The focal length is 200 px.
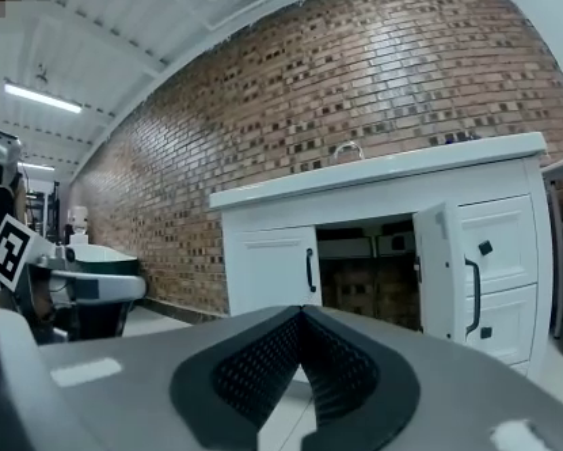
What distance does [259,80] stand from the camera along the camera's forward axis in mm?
1235

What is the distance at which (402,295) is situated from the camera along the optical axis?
82.3cm

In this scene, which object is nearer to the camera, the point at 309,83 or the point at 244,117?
the point at 309,83

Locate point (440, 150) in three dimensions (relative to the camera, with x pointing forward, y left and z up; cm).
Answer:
(37.3, -36.6, 17.0)

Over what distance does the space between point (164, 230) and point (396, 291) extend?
1.875 metres

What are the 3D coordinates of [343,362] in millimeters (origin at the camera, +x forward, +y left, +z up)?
(70, -23, -53)

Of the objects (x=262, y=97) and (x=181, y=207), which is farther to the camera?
(x=181, y=207)

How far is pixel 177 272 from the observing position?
171.2 cm

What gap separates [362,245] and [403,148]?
1.627ft

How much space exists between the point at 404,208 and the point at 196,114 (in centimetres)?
178.1

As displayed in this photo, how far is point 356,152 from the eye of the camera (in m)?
0.929

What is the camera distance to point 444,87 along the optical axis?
68.7 centimetres

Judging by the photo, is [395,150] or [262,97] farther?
[262,97]

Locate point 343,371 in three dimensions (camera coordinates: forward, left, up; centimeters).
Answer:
(7.0, -2.3, -5.8)

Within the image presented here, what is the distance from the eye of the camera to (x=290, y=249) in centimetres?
61.3

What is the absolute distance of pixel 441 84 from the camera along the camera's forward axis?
692mm

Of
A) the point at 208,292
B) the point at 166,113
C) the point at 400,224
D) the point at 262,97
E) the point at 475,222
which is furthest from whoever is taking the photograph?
the point at 166,113

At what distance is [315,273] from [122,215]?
2790 mm

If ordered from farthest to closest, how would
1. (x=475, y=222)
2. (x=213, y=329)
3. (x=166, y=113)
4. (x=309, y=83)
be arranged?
1. (x=166, y=113)
2. (x=309, y=83)
3. (x=475, y=222)
4. (x=213, y=329)

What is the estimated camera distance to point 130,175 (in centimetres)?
220.0

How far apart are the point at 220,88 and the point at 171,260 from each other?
1515 mm

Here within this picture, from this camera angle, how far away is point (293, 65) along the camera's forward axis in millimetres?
1104

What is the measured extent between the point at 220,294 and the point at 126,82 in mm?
3173
